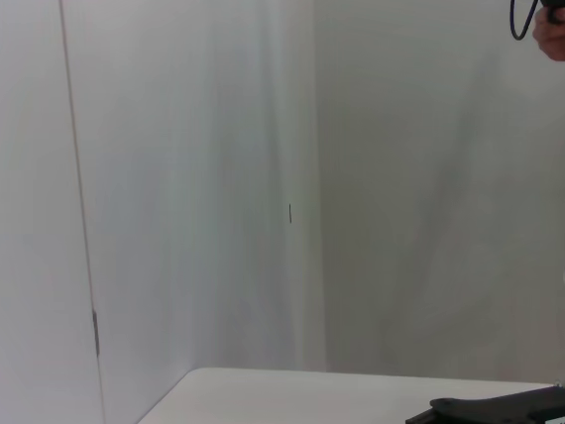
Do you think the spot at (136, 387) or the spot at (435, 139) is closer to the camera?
the spot at (136, 387)
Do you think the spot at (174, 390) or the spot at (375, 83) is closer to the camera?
the spot at (174, 390)
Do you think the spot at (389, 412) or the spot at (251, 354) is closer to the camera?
the spot at (389, 412)
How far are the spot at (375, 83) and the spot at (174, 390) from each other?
Around 1099 mm, point to point.
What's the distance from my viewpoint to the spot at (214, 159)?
I'd say 878 mm.
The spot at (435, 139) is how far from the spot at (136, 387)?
My estimate is 1169 mm.
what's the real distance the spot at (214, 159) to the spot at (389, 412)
roughly 426 mm
